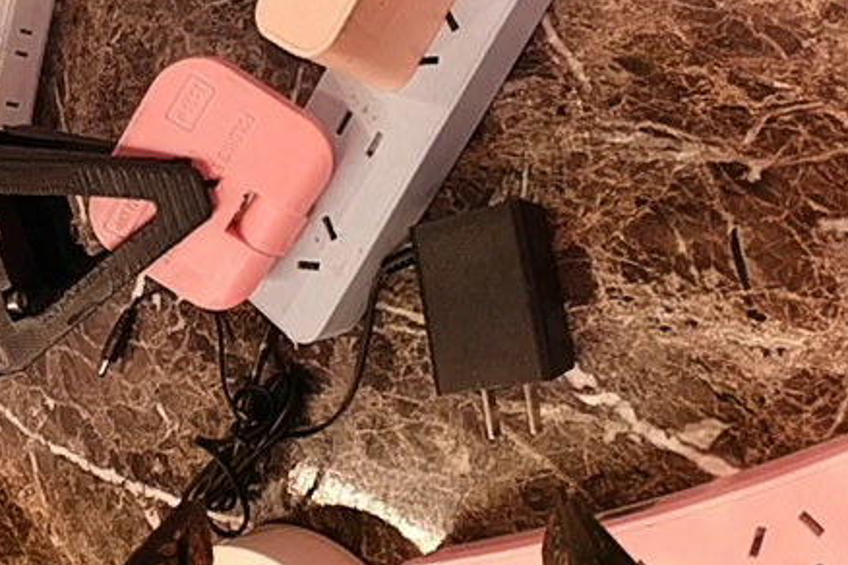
(1) From the camera's viewpoint, on which side of the black adapter at (490,283) is the pink plug-in charger at (206,113) located: right or left?
Solution: left
(2) If the black adapter at (490,283) and the pink plug-in charger at (206,113) were accidentally swapped, on which side of the black adapter at (490,283) would the pink plug-in charger at (206,113) then be, left or right?
Solution: right
(3) If rows were numbered upward starting from the bottom edge, which of the pink plug-in charger at (206,113) or the black adapter at (490,283) would be in a higher-numbered row?
Solution: the pink plug-in charger
(4) Suppose you list the objects from nearest to farthest relative to the camera. Is the pink triangle socket block at (777,554) listed later than the pink plug-in charger at (206,113)?
Solution: no
(5) If they were matching objects, which would take up more pixels in this wrist-camera shot, the pink triangle socket block at (777,554) or the pink plug-in charger at (206,113)?
Solution: the pink triangle socket block
